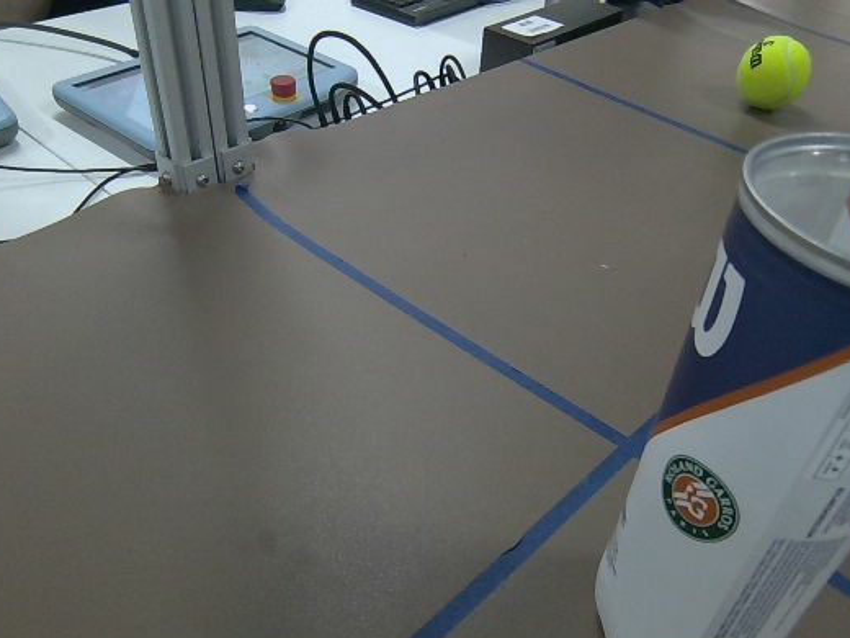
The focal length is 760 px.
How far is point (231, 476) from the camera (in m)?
0.382
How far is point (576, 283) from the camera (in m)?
0.526
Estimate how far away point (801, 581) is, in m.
0.245
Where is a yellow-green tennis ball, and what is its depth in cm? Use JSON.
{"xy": [772, 74], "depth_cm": 73.2}
